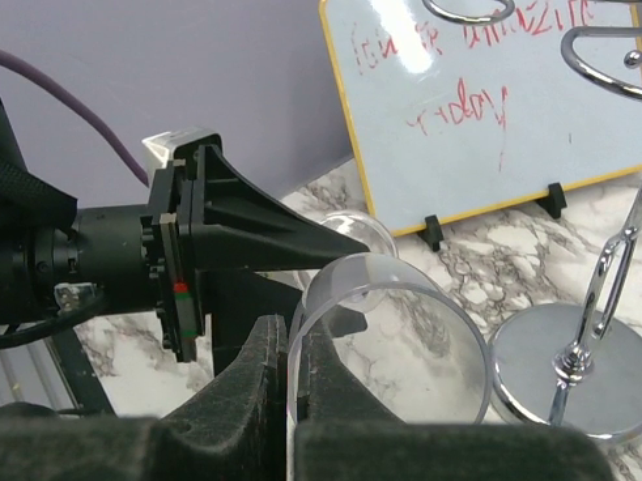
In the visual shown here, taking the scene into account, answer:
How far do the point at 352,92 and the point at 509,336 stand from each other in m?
0.304

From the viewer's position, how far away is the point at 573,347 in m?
0.425

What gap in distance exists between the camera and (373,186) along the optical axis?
580mm

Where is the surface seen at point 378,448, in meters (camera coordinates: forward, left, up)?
(0.031, -0.004, -0.013)

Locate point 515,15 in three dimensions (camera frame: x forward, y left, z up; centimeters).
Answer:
(57.9, -21.6, 25.0)

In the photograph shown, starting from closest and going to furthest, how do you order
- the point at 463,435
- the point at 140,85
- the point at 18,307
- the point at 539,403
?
1. the point at 463,435
2. the point at 18,307
3. the point at 539,403
4. the point at 140,85

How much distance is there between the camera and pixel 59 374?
0.538 metres

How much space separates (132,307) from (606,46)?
592mm

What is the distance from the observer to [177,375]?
0.515 meters

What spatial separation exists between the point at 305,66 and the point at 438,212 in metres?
0.272

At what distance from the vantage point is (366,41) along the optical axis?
0.567 meters

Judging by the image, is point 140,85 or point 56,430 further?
point 140,85

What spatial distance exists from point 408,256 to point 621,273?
27.5 cm

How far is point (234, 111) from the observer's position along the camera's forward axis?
25.84 inches

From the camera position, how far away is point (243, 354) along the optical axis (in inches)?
4.31

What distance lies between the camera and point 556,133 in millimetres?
592

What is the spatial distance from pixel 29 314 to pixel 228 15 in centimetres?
45.8

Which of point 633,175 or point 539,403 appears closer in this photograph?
point 539,403

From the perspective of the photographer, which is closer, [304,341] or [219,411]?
[219,411]

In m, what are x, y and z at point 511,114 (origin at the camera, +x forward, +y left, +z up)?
(0.586, -0.216, 0.142)

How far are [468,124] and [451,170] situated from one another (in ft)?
0.178

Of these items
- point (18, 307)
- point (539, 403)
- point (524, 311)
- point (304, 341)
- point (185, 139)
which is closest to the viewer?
point (304, 341)

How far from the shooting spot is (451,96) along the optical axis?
58.0 centimetres
